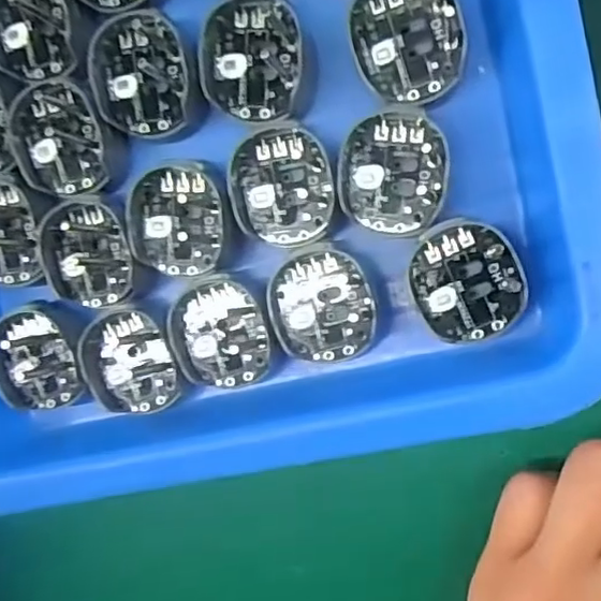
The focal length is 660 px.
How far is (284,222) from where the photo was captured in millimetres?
161

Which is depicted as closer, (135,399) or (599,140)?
(599,140)

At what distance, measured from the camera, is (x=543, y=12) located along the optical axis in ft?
0.425

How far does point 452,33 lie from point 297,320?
73 mm

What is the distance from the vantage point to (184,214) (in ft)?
0.550

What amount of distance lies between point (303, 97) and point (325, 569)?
0.417m

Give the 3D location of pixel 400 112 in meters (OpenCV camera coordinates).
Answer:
(0.023, -0.042, 0.152)

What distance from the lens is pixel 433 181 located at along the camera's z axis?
15.1 centimetres

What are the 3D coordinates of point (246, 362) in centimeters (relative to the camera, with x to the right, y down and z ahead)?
(-1.3, 1.6, 16.4)

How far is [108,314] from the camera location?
0.566 ft

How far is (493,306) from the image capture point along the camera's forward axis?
148 mm

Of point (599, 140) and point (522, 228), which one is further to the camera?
point (522, 228)

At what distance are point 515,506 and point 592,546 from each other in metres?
0.027

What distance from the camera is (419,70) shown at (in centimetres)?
15.1

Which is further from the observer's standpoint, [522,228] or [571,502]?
[571,502]

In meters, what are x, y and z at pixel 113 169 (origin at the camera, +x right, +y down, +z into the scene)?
(-0.047, -0.032, 0.174)

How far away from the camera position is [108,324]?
0.568ft

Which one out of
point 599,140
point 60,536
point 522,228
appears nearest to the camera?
point 599,140

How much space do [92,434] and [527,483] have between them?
0.127 metres

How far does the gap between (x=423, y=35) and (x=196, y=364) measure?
0.093 m

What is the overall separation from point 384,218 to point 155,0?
0.253 feet

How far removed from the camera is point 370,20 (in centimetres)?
15.2

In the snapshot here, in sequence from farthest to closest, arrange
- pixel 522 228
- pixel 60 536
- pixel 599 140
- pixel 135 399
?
pixel 60 536
pixel 135 399
pixel 522 228
pixel 599 140
